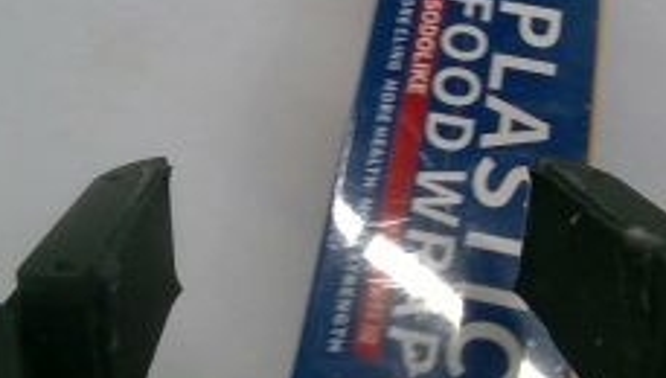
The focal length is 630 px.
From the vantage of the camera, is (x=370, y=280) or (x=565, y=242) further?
(x=370, y=280)

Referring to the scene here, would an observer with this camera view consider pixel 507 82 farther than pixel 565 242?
Yes

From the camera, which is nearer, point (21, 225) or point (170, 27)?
point (21, 225)

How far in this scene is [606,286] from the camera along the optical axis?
0.081 metres

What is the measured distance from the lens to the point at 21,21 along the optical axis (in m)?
0.208

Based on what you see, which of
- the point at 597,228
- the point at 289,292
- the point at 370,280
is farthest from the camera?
the point at 289,292

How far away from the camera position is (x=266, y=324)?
17.5cm

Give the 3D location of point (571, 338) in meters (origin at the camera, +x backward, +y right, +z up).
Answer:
(-0.089, 0.033, -0.021)

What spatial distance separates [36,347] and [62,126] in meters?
0.142

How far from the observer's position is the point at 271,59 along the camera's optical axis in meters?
0.203

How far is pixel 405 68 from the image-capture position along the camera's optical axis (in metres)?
0.148

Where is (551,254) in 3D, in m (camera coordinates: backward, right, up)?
(-0.094, 0.032, -0.010)

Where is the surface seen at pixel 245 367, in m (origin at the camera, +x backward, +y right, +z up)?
(-0.171, -0.024, -0.048)

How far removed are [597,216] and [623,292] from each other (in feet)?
0.034

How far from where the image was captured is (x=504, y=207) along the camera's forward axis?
13.6 cm

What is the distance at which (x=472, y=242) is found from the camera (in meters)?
0.132

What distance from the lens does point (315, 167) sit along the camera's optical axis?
19.0 centimetres

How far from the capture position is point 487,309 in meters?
0.125

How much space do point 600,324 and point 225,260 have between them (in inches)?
4.65

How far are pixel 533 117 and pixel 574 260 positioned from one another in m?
0.063

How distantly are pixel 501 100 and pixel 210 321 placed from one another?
0.318 ft

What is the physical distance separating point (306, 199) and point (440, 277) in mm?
67

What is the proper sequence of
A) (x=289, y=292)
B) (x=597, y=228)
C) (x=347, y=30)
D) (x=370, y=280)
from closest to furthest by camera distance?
1. (x=597, y=228)
2. (x=370, y=280)
3. (x=289, y=292)
4. (x=347, y=30)
